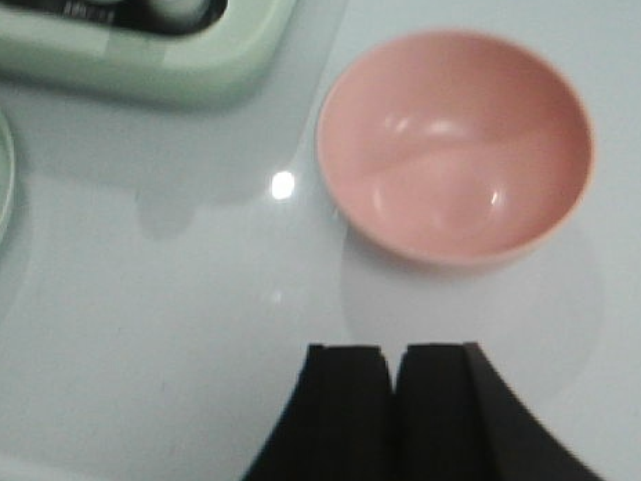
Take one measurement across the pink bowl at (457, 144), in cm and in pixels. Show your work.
Real span ≈ 13.2 cm
Edge pixels: (318, 147), (593, 147)
Span in pixels = 593 - 318 = 275 px
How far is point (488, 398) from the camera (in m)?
0.099
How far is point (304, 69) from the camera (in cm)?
42.7
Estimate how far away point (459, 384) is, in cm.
10.5
